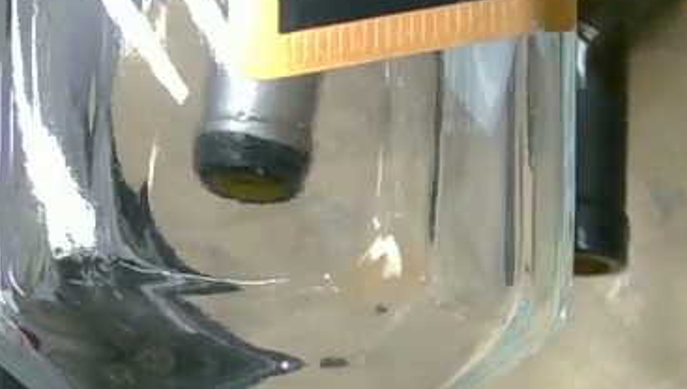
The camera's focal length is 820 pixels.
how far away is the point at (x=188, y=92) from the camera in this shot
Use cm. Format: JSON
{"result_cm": 7.6}
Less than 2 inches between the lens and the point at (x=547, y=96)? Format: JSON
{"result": false}
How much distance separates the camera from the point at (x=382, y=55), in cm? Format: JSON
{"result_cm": 7.8}
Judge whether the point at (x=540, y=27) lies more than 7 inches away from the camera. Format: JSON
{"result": false}
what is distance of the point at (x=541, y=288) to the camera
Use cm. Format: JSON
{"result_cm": 9.1}
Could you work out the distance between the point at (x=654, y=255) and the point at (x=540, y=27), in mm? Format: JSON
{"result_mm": 270}
